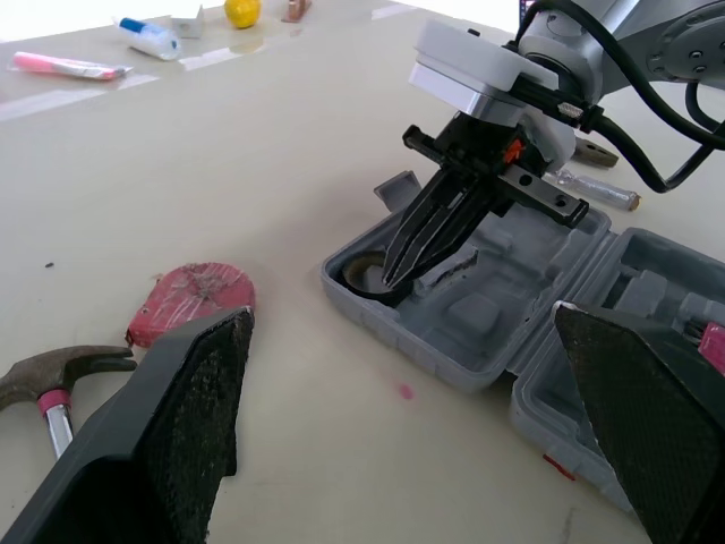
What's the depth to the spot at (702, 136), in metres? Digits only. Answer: 0.211
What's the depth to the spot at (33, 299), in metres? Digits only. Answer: 0.241
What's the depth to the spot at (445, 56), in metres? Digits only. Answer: 0.174
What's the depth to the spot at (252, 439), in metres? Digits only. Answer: 0.193
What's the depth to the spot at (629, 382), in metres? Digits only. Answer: 0.076
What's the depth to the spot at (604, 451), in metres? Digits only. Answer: 0.085
